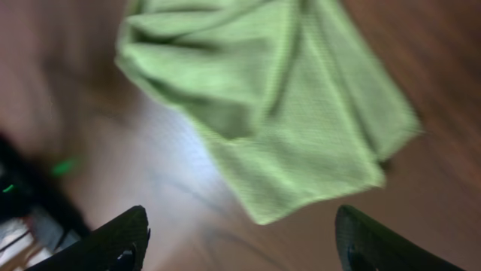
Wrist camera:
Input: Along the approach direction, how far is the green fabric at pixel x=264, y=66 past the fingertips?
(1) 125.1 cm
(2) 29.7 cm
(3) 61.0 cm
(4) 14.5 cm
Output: 4
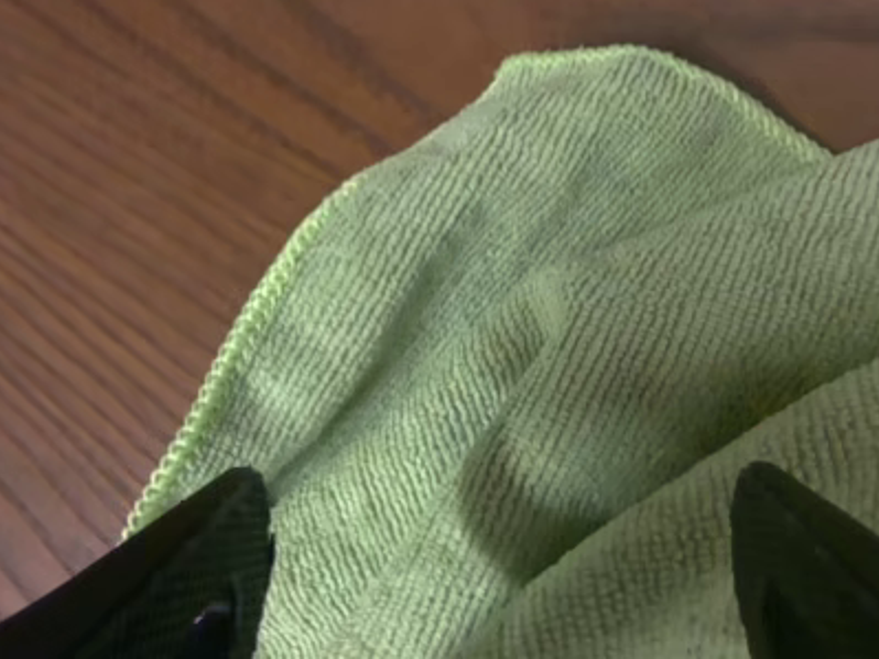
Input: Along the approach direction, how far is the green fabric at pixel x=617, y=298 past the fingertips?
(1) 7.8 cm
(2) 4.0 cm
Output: 2
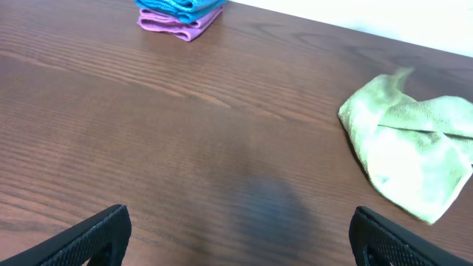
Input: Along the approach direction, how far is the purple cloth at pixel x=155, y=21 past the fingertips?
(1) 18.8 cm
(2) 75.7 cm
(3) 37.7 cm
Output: 3
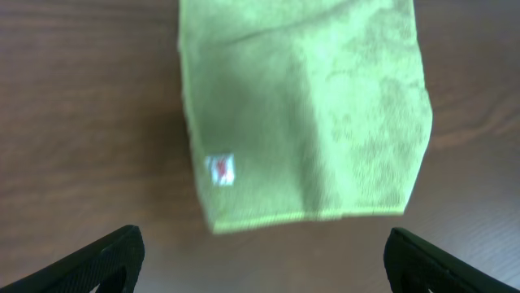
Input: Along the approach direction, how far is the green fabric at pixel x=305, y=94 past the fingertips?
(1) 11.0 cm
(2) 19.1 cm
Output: 2
